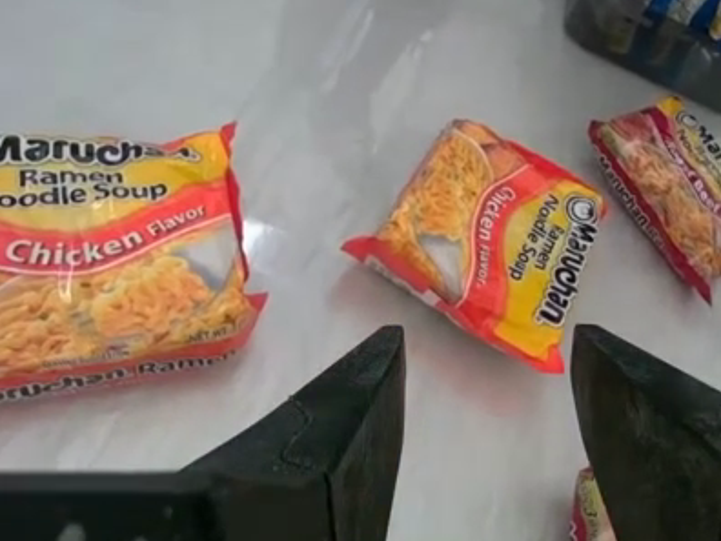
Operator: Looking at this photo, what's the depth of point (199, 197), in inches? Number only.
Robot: 10.2
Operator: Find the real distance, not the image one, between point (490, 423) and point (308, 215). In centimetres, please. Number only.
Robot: 14.0
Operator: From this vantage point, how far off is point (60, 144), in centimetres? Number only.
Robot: 25.9
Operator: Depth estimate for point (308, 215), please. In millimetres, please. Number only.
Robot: 314
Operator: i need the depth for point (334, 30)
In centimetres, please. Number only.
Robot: 39.5
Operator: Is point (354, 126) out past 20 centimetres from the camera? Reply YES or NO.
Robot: YES
